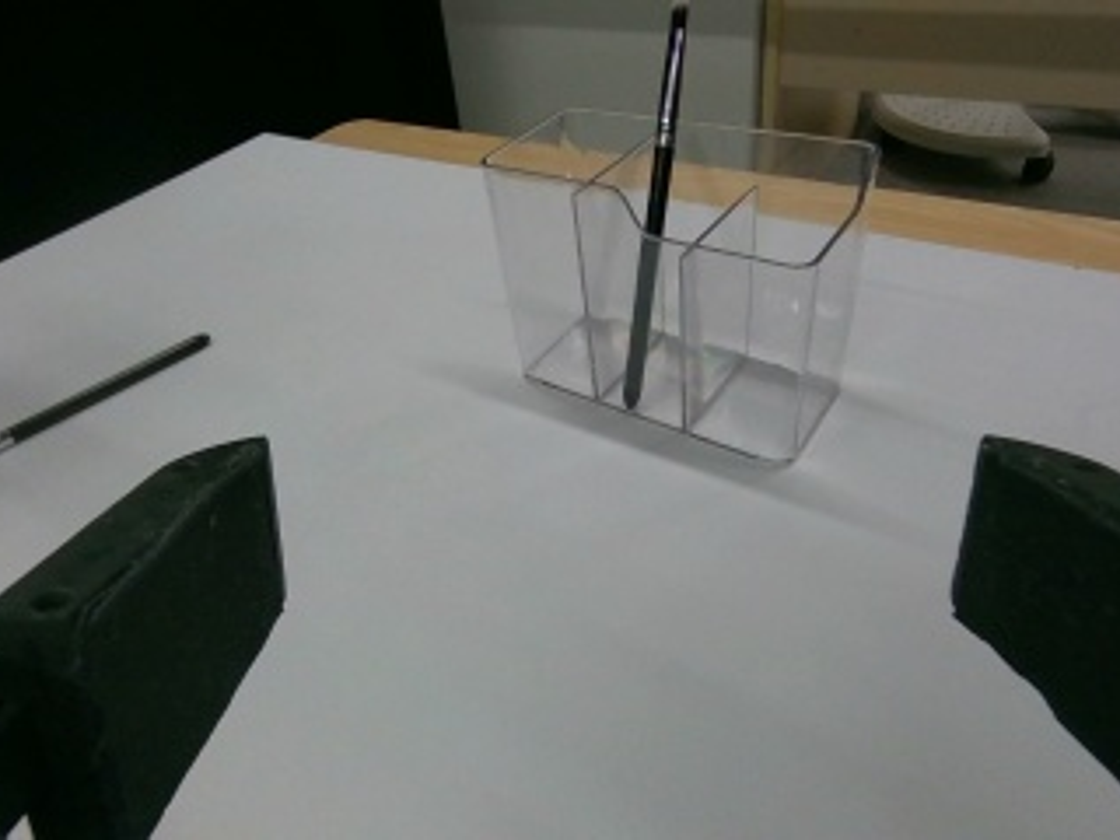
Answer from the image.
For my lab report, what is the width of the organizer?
That'd be about 5.2 inches.
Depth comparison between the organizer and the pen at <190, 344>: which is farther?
The pen, it's more distant.
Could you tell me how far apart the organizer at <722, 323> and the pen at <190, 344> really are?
approx 11.1 inches
